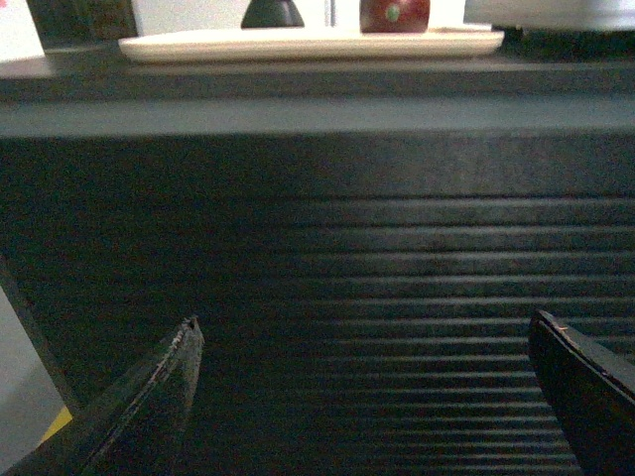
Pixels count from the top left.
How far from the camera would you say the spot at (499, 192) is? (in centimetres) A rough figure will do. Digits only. 29
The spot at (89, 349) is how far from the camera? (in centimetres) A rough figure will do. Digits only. 37
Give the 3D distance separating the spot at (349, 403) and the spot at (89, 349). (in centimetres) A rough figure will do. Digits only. 25
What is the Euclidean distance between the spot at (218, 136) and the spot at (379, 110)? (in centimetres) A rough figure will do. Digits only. 11
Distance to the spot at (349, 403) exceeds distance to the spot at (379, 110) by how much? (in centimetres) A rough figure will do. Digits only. 12
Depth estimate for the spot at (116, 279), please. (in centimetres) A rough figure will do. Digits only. 33
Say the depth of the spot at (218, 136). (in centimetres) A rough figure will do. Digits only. 27
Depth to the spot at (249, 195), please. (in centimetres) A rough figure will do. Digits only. 29
